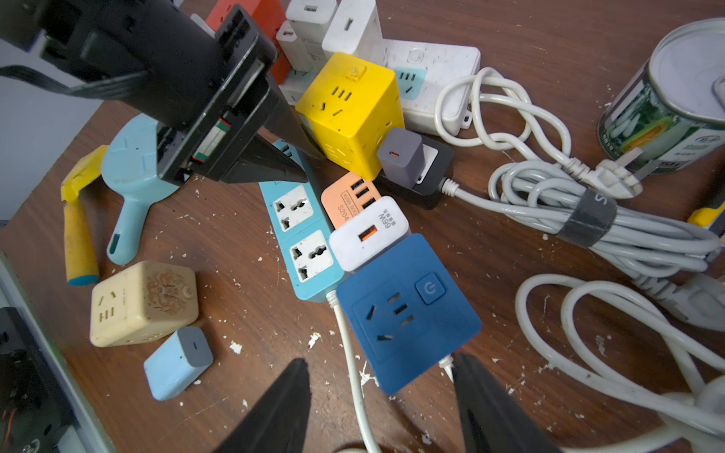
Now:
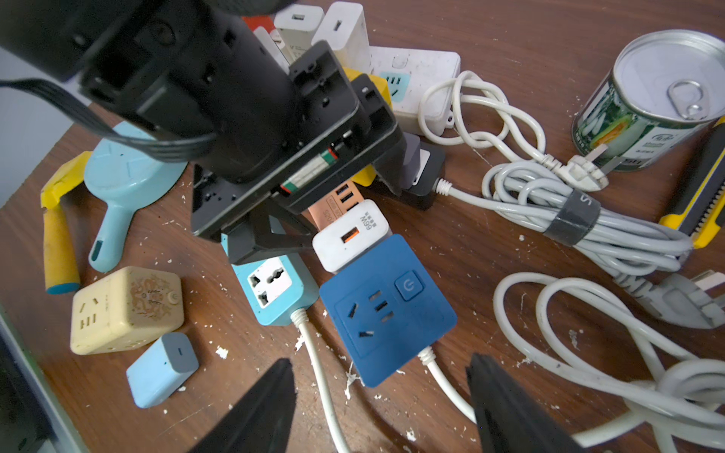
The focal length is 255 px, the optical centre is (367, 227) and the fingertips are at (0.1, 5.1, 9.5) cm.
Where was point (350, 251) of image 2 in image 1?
[368, 250]
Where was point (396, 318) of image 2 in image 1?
[416, 322]
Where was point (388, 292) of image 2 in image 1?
[408, 295]
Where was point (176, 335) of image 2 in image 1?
[191, 329]
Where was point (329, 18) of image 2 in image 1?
[341, 13]
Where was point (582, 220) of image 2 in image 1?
[598, 221]
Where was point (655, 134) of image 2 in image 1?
[699, 136]
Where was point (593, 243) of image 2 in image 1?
[611, 245]
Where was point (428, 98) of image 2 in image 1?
[444, 96]
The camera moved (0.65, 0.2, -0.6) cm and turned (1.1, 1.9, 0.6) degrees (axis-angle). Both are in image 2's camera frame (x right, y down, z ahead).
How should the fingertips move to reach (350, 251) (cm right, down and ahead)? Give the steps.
In image 1: (368, 250)
Lens distortion: small, but non-square pixels can throw off triangulation
Depth ≈ 16.2 cm
Right of the camera = (x - centre x) × depth / focal length = (350 - 367) × 16.2 / 255 = -1.1 cm
Down from the camera = (y - centre y) × depth / focal length = (251 - 227) × 16.2 / 255 = 1.5 cm
From the fingertips = (right, down, depth) - fingertips = (-1.1, 1.5, 16.2) - (0.1, 5.1, 9.5) = (-1.2, -3.6, 6.7) cm
Between the fingers? no
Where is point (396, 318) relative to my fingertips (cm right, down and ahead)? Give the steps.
In image 1: (416, 322)
Lens distortion: small
With the camera's turn undone = (416, 322) rotated by (-1.1, -1.9, -0.6) degrees = (409, 327)
Parallax in x = 409 - 396 = 13 px
Pixels from centre = 409 - 367 = 42 px
Depth = (focal length × move right - pixels from centre × move ahead) / parallax = (255 × 0.65 - 42 × (-0.6)) / 13 = (165.75 - (-25.2)) / 13 = 190.95 / 13 = 14.7 cm
Right of the camera ≈ 1.7 cm
Down from the camera ≈ 4.9 cm
From the fingertips = (right, down, depth) - fingertips = (1.7, 4.9, 14.7) - (0.1, 5.1, 9.5) = (1.6, -0.2, 5.2) cm
Between the fingers? no
